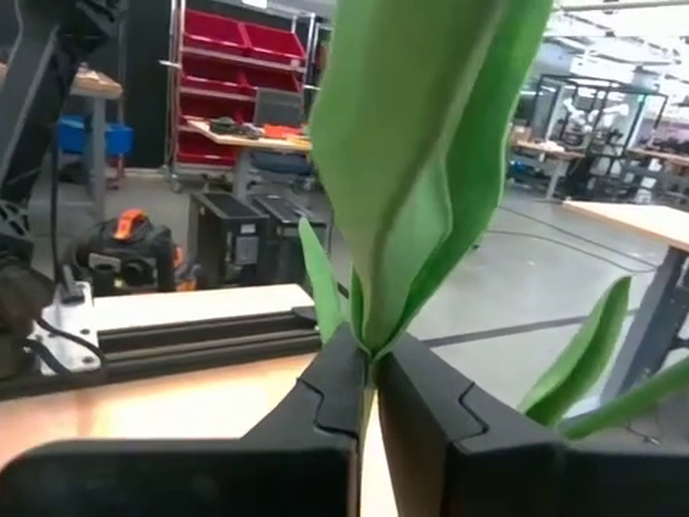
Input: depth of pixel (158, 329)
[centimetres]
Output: Roughly 50.9 centimetres
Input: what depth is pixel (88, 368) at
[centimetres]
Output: Roughly 42.4 centimetres
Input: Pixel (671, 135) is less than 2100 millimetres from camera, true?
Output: Nope
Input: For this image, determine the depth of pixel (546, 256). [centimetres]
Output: Roughly 405.7 centimetres
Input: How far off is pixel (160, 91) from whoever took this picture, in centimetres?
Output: Roughly 360.9 centimetres
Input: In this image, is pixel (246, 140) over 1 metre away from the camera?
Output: Yep
